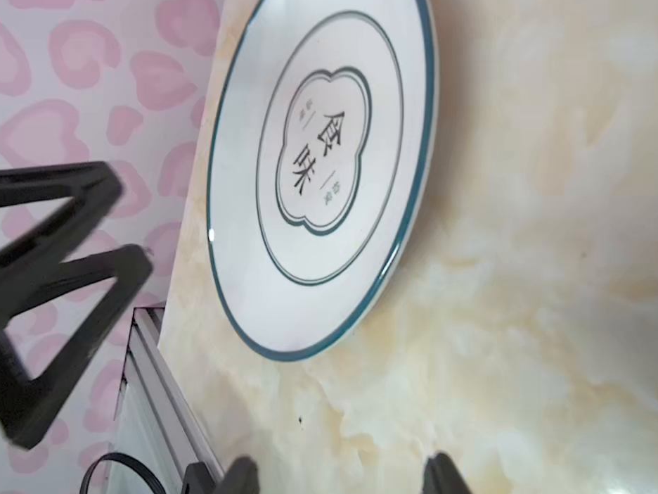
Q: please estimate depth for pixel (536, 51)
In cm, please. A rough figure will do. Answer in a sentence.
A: Pixel (536, 51) has a depth from the camera of 15 centimeters.
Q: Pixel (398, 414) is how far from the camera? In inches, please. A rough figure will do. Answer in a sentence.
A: From the lens, pixel (398, 414) is about 8 inches away.
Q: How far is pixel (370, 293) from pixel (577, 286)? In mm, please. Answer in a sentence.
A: The real-world distance between pixel (370, 293) and pixel (577, 286) is approximately 69 millimeters.
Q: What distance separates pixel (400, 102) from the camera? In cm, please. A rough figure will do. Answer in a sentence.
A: Measured from the camera, pixel (400, 102) is 20 centimeters away.
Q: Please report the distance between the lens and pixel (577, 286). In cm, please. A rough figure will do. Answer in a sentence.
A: In camera coordinates, pixel (577, 286) has a depth of 14 centimeters.
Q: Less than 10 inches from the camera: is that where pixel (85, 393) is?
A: No
